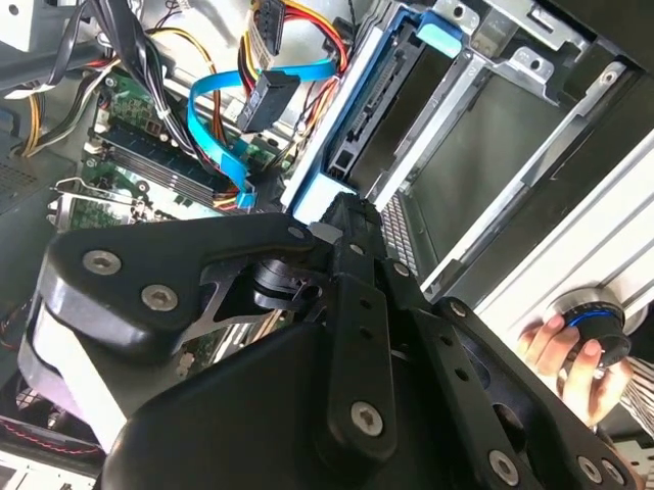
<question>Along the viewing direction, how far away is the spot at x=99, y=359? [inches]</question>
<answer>2.5 in or so.</answer>
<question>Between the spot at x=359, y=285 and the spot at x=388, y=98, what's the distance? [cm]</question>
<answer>About 9.8 cm apart.</answer>
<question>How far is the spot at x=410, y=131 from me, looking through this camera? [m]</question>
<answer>I'd say 0.172 m.</answer>
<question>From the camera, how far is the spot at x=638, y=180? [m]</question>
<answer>Estimated at 0.340 m.</answer>
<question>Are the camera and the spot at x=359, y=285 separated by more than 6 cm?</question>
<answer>yes</answer>
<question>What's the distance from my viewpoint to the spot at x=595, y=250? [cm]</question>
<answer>The depth is 37.8 cm.</answer>
